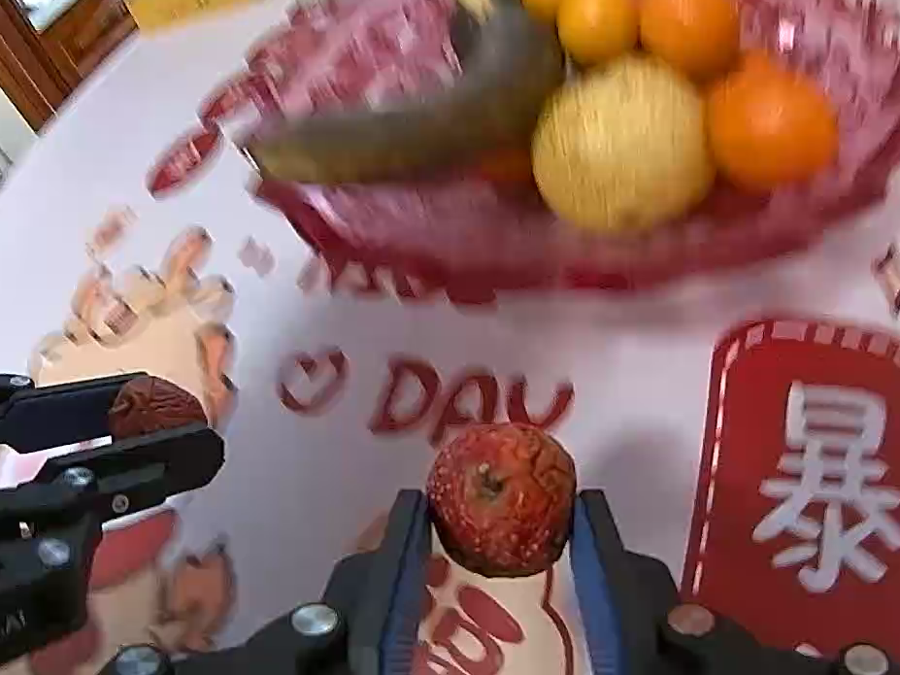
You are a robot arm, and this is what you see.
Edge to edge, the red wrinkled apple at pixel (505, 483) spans 2.8 centimeters.
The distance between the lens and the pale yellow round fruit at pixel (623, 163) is 18.2 centimeters.
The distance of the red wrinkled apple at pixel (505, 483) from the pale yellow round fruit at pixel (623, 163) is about 11.9 centimeters.
